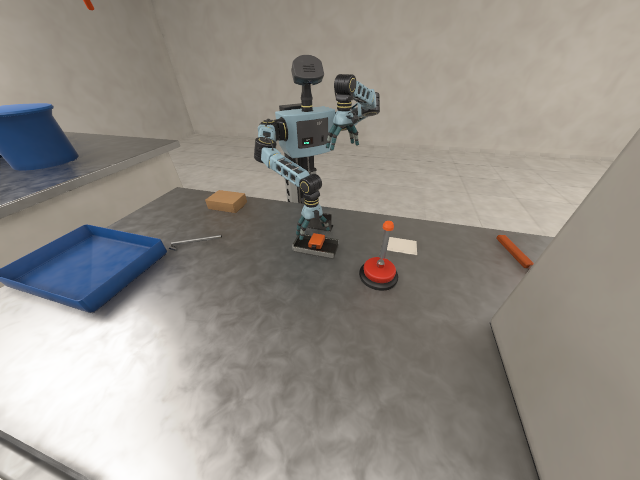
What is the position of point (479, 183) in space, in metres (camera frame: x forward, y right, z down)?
(3.470, 2.407, -0.853)

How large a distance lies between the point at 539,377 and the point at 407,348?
28.2 centimetres

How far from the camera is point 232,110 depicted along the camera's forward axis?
5464 mm

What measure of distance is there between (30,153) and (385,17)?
4.882m

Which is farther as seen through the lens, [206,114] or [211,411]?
[206,114]

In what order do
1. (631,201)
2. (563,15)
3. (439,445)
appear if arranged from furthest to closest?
1. (563,15)
2. (439,445)
3. (631,201)

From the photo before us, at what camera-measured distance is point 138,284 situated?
0.888 meters

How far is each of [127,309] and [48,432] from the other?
337 millimetres

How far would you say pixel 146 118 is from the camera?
487.2 centimetres

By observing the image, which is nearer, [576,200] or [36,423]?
[36,423]

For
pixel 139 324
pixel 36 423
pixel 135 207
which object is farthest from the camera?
pixel 135 207

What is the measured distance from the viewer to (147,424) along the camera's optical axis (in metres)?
0.545

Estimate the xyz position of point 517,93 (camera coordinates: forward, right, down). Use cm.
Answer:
(390.3, 335.4, -248.8)

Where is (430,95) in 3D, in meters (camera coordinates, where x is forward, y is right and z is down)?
(4.248, 2.042, -2.670)

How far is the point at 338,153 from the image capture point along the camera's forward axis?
4664 millimetres

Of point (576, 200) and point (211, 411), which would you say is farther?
point (576, 200)

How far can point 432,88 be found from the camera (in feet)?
13.711

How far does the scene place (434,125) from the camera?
451.0 cm

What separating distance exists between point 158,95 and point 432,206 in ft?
19.866

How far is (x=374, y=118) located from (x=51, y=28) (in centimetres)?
527.9

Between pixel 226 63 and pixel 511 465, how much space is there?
655.7cm

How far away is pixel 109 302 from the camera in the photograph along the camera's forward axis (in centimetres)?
82.4

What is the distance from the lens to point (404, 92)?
14.205 ft
